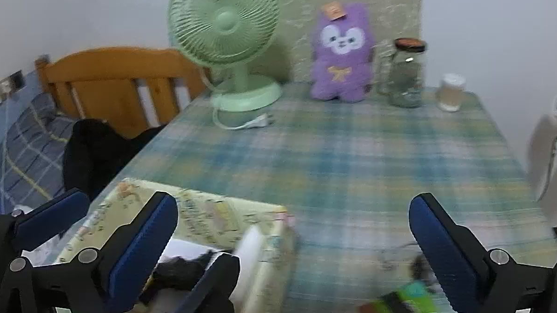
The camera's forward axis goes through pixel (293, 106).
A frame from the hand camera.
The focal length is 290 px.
Q1. Please state where the purple plush is relative to the camera as three numbers (x, y, z) in mm, using axes x right, y up, z backward.
A1. 107, 153, -597

Q2. What translation vector, in mm, points from the camera to the green packet? Axes: x right, y up, z backward.
A2. 108, -186, -207

